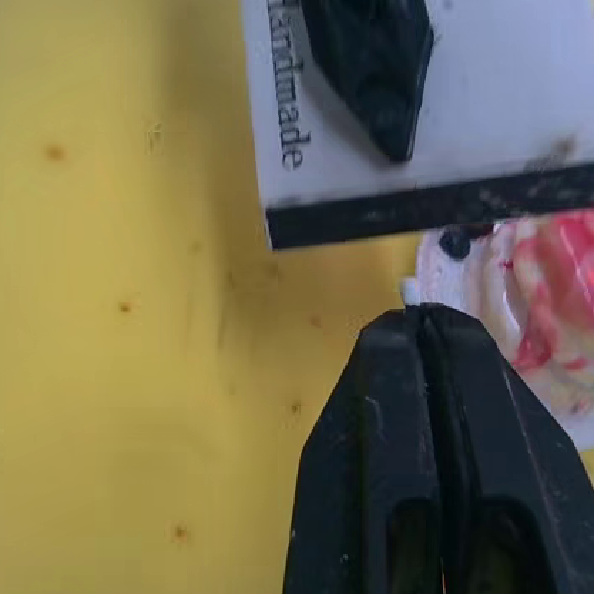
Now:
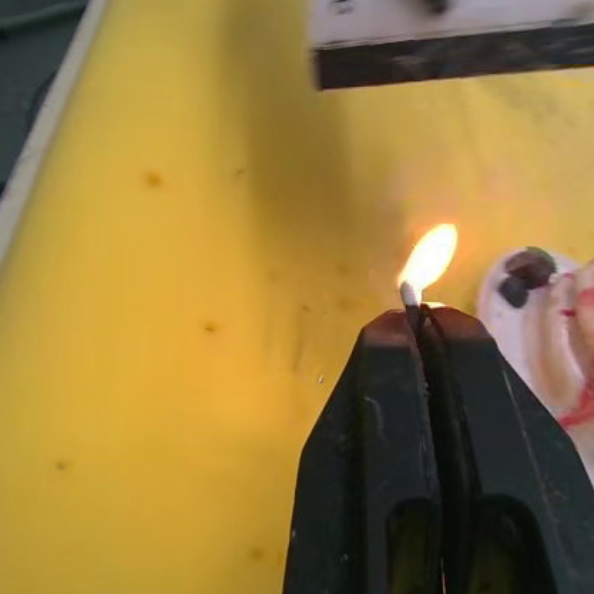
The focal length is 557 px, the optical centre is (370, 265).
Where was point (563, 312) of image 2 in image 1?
[502, 264]
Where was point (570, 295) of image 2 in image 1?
[509, 246]
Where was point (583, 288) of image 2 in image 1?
[520, 239]
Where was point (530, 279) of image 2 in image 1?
[472, 230]
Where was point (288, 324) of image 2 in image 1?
[211, 296]
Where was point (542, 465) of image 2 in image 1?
on the gripper
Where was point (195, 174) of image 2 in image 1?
[104, 143]
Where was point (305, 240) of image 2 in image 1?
[229, 205]
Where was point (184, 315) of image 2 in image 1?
[96, 297]
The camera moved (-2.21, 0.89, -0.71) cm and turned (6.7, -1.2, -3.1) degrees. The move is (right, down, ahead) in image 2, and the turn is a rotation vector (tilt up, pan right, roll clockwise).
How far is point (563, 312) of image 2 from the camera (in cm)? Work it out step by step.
Same point in image 1: (502, 264)
Lens distortion: small
Without the rotation = (502, 264) rotated by (-6.7, 1.2, 3.1) degrees = (514, 337)
Shift in x = 514 - 563 = -49 px
Pixels from centre = 514 - 370 = 144 px
Depth = (focal length × move right - pixels from centre × move ahead) / shift = (557 × (-2.21) - 144 × (-0.71)) / (-49) = (-1230.97 - (-102.24)) / (-49) = -1128.73 / (-49) = 23.0 cm
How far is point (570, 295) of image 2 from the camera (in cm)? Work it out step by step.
Same point in image 1: (509, 246)
Lens distortion: small
Without the rotation = (509, 246) rotated by (-6.7, 1.2, 3.1) degrees = (521, 319)
Shift in x = 521 - 570 = -49 px
Pixels from centre = 521 - 370 = 151 px
Depth = (focal length × move right - pixels from centre × move ahead) / shift = (557 × (-2.21) - 151 × (-0.71)) / (-49) = (-1230.97 - (-107.21)) / (-49) = -1123.76 / (-49) = 22.9 cm
